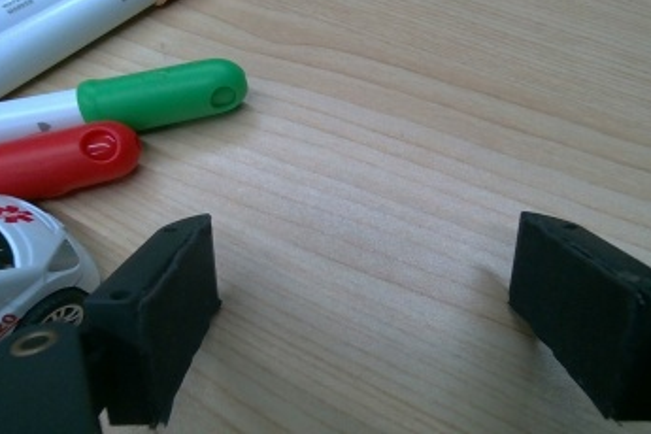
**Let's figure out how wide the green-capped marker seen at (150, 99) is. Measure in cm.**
Something like 1.6 cm.

